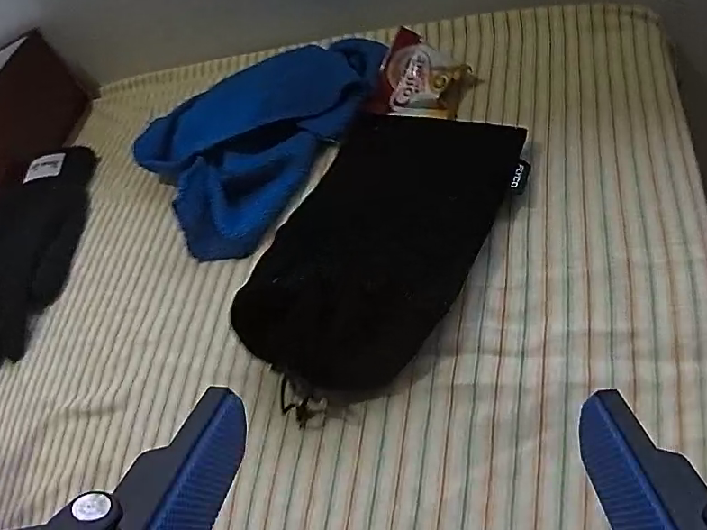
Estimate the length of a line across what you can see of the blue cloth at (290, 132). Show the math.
Actual size ≈ 13.9 cm
Endpoints: (173, 204), (373, 83)
Size in pixels = sqrt((373 - 173)^2 + (204 - 83)^2) = 234 px
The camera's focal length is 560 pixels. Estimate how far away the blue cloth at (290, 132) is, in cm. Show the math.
Distance from the camera = focal length * actual size / size in pixels = 560 * 13.9 / 234 = 33.3 cm
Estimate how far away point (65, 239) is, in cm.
34.6
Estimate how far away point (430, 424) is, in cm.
21.9
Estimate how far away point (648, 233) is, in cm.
24.2
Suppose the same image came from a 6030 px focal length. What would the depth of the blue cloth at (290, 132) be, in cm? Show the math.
Distance from the camera = focal length * actual size / size in pixels = 6030 * 13.9 / 234 = 358.2 cm
